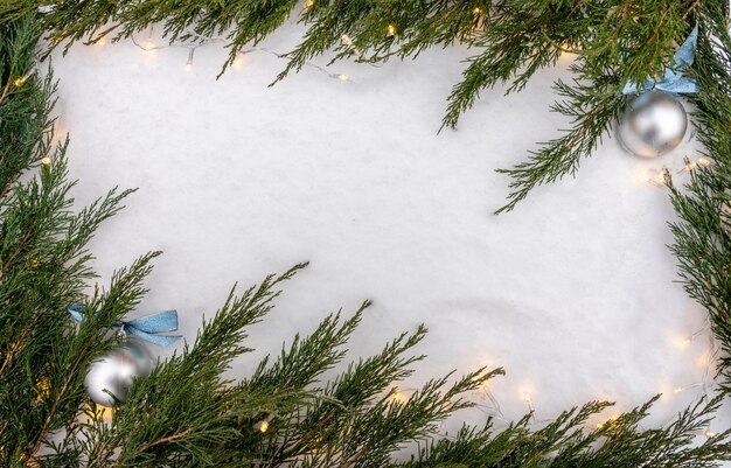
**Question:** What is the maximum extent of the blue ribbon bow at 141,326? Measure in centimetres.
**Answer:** 9.6 cm

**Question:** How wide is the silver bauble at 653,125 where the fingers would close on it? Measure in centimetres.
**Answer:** 6.0 cm

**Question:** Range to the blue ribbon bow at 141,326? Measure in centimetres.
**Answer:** 75.2 cm

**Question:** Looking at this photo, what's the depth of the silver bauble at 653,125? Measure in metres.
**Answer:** 0.731 m

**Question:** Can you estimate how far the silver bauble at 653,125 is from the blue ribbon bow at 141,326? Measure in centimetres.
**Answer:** 45.7 cm

